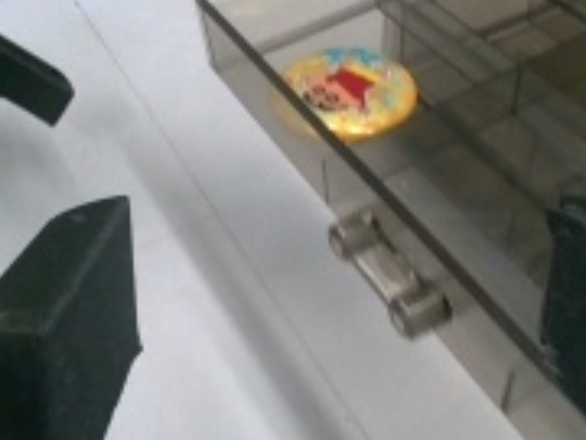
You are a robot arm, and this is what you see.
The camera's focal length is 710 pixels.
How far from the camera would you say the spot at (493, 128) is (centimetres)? 23
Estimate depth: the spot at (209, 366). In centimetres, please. 24
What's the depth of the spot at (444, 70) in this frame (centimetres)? 24
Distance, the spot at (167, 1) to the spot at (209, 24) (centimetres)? 19
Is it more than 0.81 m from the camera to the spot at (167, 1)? No
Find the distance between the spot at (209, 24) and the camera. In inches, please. 9
